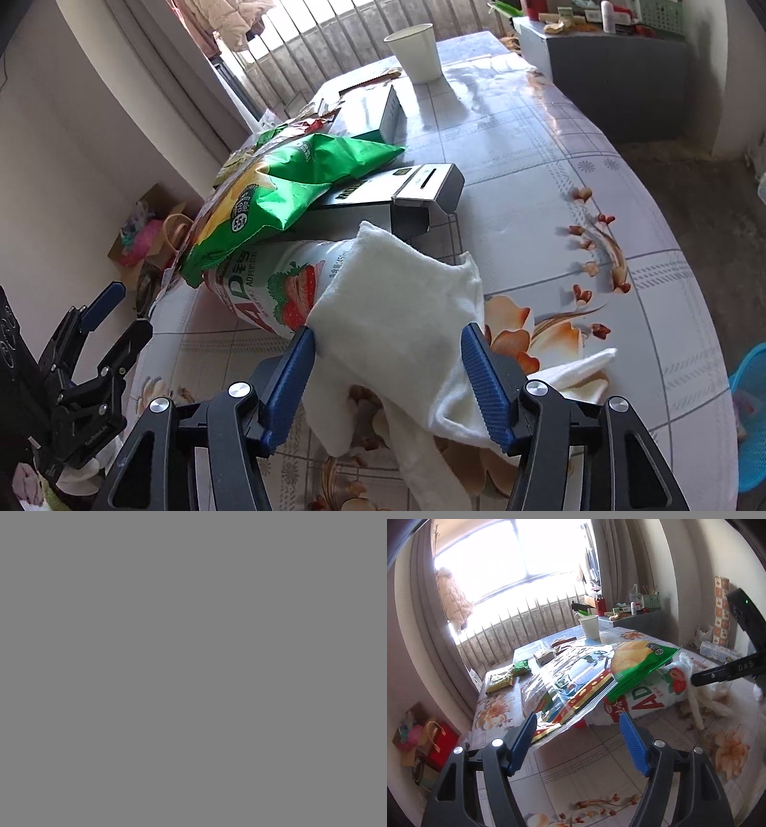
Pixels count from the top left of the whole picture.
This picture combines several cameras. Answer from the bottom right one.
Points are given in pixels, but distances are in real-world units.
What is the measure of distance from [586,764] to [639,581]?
1604 mm

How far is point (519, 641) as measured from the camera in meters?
2.059

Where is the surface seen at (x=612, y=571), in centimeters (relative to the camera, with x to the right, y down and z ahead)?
(32.4, -96.6, 103.0)

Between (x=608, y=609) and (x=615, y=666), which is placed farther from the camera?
(x=608, y=609)

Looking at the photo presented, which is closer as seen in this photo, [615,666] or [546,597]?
[615,666]

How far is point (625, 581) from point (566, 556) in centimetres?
129.0

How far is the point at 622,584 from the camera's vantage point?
43.86 inches

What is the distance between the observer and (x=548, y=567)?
5.569ft

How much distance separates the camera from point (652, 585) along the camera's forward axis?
3.564 ft

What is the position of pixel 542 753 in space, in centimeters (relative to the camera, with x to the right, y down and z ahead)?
(-5.3, 11.5, 19.7)

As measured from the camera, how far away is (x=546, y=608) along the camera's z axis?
6.435 feet

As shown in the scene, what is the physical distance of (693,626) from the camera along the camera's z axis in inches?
44.15

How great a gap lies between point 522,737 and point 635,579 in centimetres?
153.0

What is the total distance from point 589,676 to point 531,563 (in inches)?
91.11

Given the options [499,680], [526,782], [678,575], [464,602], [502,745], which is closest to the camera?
[502,745]

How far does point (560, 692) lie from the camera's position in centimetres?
19.6

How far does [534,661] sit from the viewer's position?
1.625 feet
